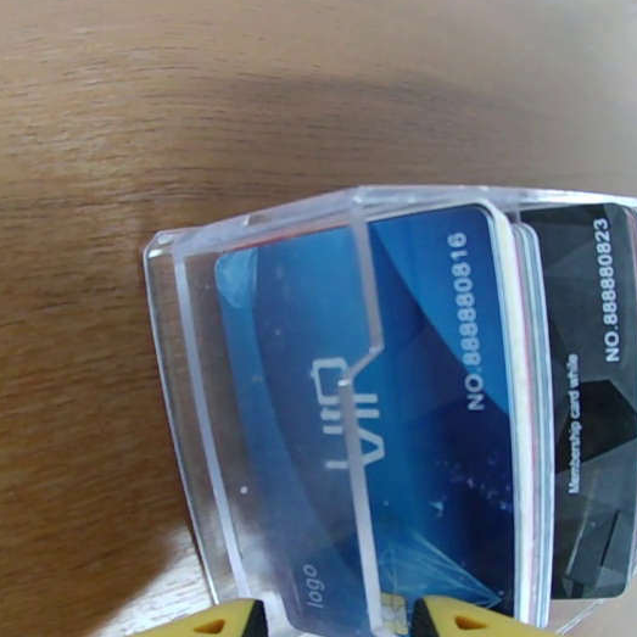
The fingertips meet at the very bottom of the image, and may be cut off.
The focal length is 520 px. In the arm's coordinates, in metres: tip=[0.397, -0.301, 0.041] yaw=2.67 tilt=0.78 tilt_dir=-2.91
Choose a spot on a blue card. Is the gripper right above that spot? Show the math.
Blue card: at (435, 395)
Going straight down, the gripper lands at: (360, 610)
Offset right in the image ≈ 0.001 m
Offset up in the image ≈ 0.043 m
Image right, in the arm's axes = (cos(yaw), sin(yaw)) = (cos(2.67), sin(2.67)) = (-0.891, 0.454)
Image up, in the arm's axes = (-sin(yaw), cos(yaw)) = (-0.454, -0.891)
Move = offset right * image right + offset up * image up = 0.001 * (-0.891, 0.454) + 0.043 * (-0.454, -0.891) = (-0.020, -0.038) m
New position = tip + move = (0.397, -0.301) + (-0.020, -0.038) = (0.377, -0.339) m
Length of the move = sqrt((-0.020)^2 + (-0.038)^2) = 0.043 m
Lined up (within 0.02 m)? 0.043 >= 0.02, so no
